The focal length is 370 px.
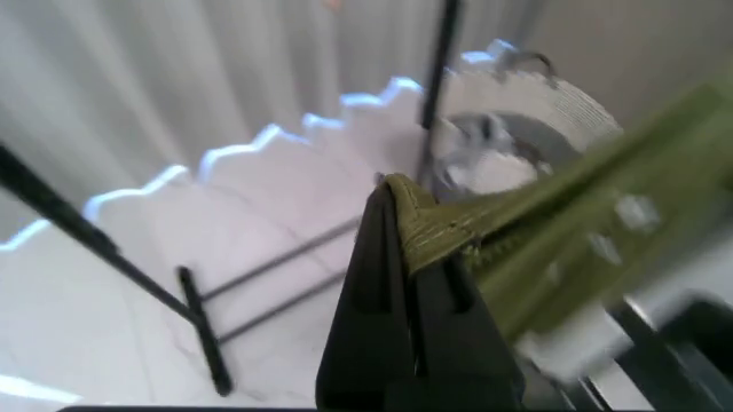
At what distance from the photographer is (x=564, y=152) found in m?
1.05

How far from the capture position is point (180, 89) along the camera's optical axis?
1131 millimetres

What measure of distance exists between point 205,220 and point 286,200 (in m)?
0.28

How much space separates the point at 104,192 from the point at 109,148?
0.679 ft

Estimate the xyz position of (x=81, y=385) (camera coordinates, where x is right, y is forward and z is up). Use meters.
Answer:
(-0.747, 0.961, -0.467)

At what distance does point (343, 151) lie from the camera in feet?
4.72

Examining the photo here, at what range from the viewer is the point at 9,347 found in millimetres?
1007

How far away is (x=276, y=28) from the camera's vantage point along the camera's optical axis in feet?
3.66

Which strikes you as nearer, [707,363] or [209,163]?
[707,363]

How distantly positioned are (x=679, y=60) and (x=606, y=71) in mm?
218

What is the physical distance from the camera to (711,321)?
1.797ft

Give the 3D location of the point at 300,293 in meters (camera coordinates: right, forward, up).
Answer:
(-0.196, 1.116, -0.259)

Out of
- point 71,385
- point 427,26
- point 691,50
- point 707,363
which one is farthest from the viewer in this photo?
point 427,26

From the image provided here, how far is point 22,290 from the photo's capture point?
1.09 m

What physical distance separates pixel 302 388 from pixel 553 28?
158.4 cm

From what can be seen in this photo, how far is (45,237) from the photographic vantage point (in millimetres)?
1195

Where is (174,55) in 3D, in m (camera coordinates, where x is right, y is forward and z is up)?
(-0.547, 1.051, 0.436)

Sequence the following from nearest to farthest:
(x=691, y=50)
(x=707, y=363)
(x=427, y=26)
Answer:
(x=707, y=363), (x=691, y=50), (x=427, y=26)

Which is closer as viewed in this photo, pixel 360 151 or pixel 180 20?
pixel 180 20

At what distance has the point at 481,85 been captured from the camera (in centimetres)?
102.6

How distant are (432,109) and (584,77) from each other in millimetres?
972

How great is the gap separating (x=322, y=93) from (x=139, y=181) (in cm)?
72.1

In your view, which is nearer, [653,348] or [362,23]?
[653,348]
